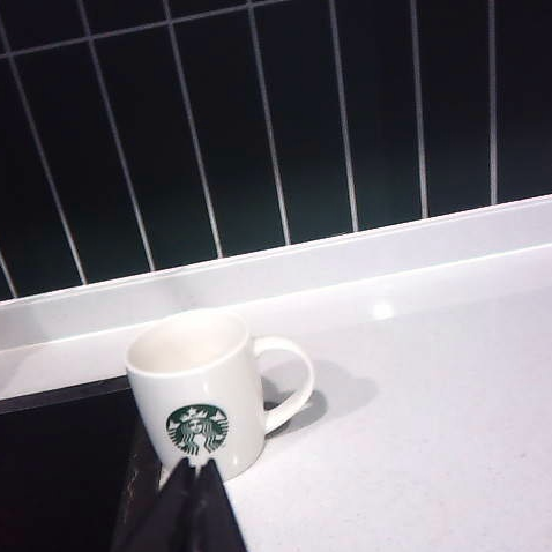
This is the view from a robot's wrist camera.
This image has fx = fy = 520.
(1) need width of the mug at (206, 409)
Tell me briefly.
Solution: To grasp the mug at (206, 409), the gripper must open about 11 cm.
